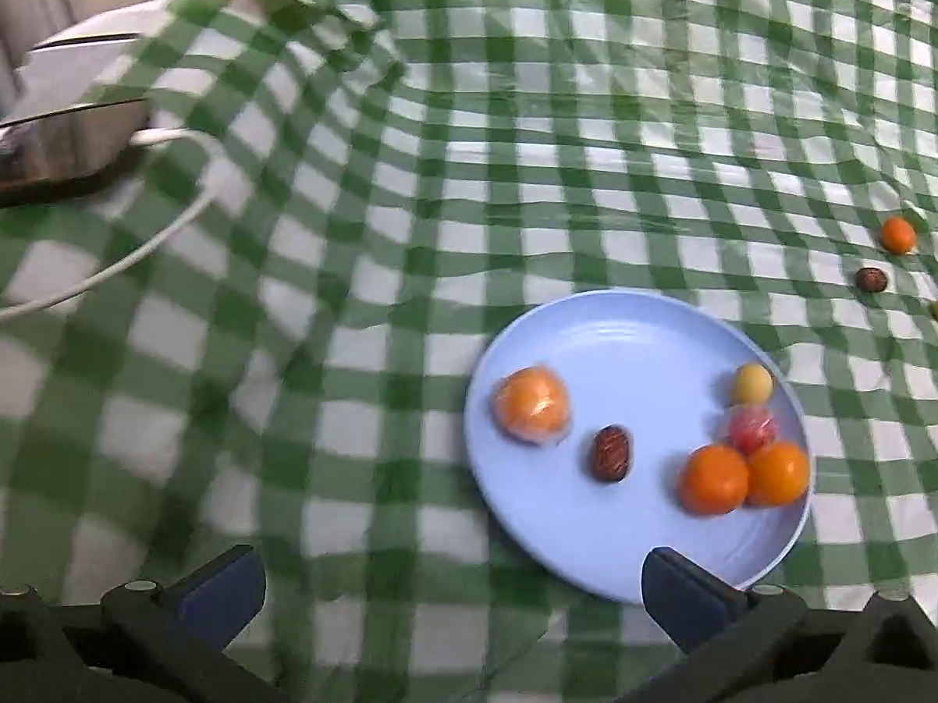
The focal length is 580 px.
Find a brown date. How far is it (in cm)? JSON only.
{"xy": [611, 452], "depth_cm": 29.1}
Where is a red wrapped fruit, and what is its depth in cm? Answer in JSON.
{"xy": [752, 431], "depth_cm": 29.2}
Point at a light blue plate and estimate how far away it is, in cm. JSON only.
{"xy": [599, 335], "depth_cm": 34.7}
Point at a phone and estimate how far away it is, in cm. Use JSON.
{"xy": [25, 158], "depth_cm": 20.6}
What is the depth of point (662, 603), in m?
0.121
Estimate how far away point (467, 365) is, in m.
0.340
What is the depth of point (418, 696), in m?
0.229
